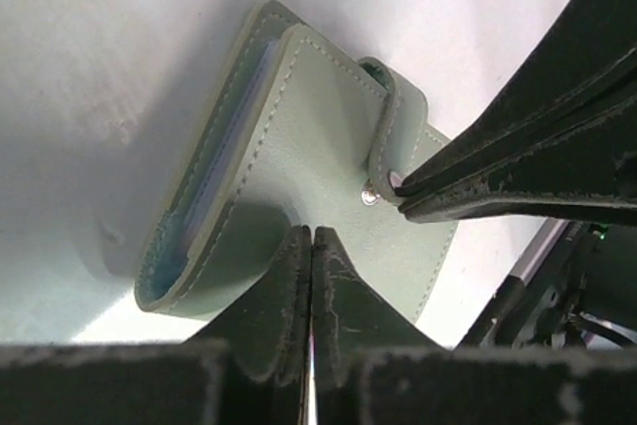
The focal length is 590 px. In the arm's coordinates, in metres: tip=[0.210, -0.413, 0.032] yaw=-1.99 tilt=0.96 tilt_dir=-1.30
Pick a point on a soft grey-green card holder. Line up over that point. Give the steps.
Soft grey-green card holder: pixel (312, 134)
Where the gripper would land: (252, 213)
Offset right in the image ≈ 0.003 m
Offset up in the image ≈ 0.026 m
Image right, in the arm's axes = (cos(yaw), sin(yaw)) = (cos(-1.99), sin(-1.99)) = (-0.407, -0.913)
Image up, in the arm's axes = (-sin(yaw), cos(yaw)) = (0.913, -0.407)
Move = offset right * image right + offset up * image up = 0.003 * (-0.407, -0.913) + 0.026 * (0.913, -0.407) = (0.023, -0.013) m
Goal = tip + move = (0.210, -0.413) + (0.023, -0.013) = (0.233, -0.426) m
Length of the move = sqrt(0.023^2 + (-0.013)^2) = 0.026 m
Lined up before moving (within 0.02 m)? 0.026 >= 0.02, so no
